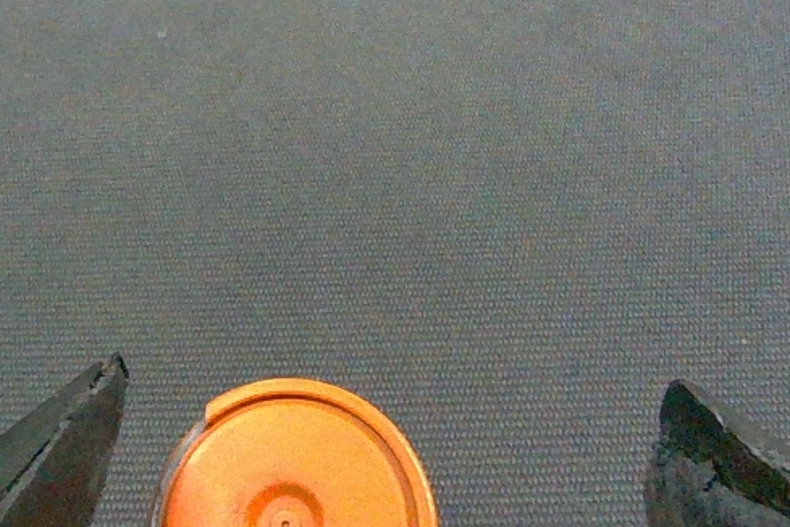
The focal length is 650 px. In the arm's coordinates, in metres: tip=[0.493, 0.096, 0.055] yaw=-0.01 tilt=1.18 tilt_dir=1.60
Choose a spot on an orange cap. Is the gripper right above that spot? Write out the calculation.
Orange cap: pixel (294, 505)
Going straight down, the gripper lands at: (368, 398)
Offset right in the image ≈ -0.012 m
Offset up in the image ≈ -0.016 m
Image right, in the arm's axes = (cos(yaw), sin(yaw)) = (cos(-0.01), sin(-0.01)) = (1.000, -0.010)
Image up, in the arm's axes = (-sin(yaw), cos(yaw)) = (0.010, 1.000)
Move = offset right × image right + offset up × image up = -0.012 × (1.000, -0.010) + (-0.016) × (0.010, 1.000) = (-0.012, -0.016) m
Goal = tip + move = (0.493, 0.096) + (-0.012, -0.016) = (0.481, 0.080) m
Distance to move = √((-0.012)² + (-0.016)²) = 0.02000 m
Lined up (within 0.02 m)? 0.02000 ≥ 0.02, so no
